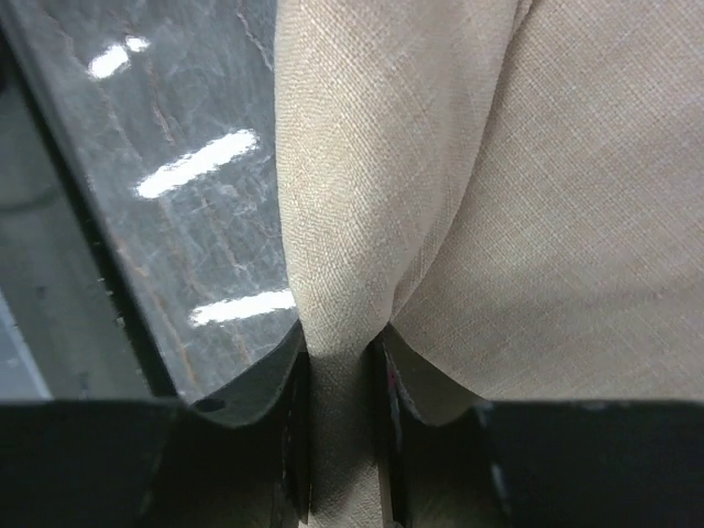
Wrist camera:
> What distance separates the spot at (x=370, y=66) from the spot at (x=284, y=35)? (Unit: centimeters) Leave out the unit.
2.5
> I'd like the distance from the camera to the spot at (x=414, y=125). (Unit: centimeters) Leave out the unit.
9.6
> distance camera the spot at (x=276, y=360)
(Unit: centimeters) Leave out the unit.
10.1
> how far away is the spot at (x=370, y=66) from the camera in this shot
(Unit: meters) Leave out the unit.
0.092
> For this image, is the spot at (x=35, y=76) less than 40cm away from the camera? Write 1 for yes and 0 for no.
1
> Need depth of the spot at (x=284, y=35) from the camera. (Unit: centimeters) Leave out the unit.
10.2
